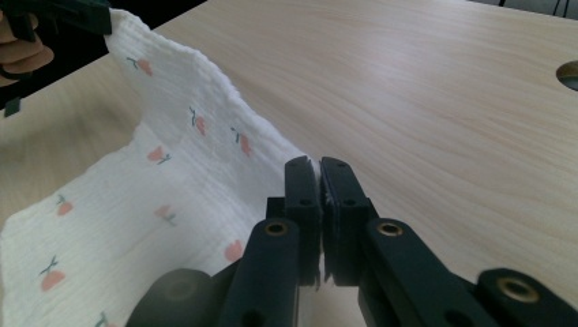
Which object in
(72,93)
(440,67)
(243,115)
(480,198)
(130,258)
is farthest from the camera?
(72,93)

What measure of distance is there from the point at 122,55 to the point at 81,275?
18.4cm

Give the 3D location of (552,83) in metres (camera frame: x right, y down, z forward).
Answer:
(0.229, -0.069, 0.255)

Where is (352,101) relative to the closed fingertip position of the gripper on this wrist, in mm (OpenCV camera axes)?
(54, -67, 180)

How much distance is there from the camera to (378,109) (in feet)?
0.911

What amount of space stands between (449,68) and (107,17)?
1.033 ft

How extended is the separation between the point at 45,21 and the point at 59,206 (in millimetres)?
172

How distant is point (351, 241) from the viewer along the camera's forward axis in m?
0.077

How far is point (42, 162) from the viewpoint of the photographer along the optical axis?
335 millimetres

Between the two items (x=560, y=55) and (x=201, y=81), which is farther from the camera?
(x=560, y=55)

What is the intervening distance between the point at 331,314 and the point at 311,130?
0.519 feet

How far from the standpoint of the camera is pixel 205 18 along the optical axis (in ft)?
1.643

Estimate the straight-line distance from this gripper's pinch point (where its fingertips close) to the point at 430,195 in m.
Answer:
0.137

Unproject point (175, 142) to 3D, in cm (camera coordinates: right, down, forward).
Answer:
(-10.9, -2.0, 28.6)

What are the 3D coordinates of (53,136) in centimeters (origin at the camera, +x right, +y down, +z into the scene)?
(-29.1, -3.2, 36.5)

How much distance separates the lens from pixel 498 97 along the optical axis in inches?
10.13

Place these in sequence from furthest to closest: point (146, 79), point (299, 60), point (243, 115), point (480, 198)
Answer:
point (299, 60) > point (146, 79) > point (480, 198) > point (243, 115)

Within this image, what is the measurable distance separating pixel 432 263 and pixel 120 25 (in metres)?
0.285

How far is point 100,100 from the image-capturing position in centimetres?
39.9

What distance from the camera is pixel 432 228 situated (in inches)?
7.74

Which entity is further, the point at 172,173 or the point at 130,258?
the point at 172,173

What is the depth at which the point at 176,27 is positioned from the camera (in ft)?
1.647

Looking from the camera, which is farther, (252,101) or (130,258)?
(252,101)

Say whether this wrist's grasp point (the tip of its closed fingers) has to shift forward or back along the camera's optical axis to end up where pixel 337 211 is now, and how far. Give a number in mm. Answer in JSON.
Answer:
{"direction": "back", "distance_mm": 35}

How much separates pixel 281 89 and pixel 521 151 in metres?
0.224

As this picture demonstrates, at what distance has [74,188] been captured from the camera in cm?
29.3

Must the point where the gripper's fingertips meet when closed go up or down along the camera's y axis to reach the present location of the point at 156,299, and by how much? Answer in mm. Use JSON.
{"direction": "down", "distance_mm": 18}
